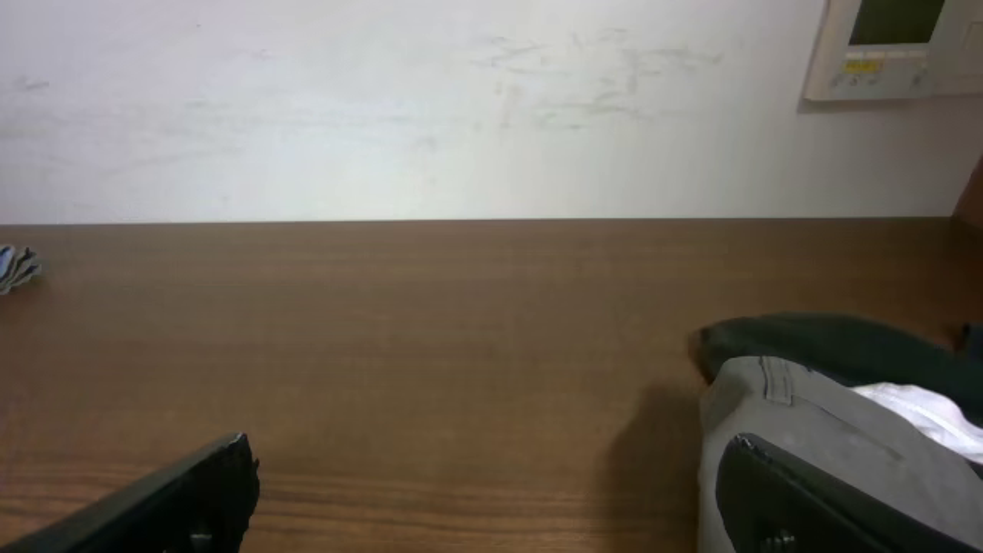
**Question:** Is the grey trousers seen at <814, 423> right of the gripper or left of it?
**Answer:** Right

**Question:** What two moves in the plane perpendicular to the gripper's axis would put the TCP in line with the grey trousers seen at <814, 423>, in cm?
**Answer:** 14.6 cm to the right, 8.1 cm down

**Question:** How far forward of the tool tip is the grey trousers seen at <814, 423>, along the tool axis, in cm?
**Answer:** 10.3 cm

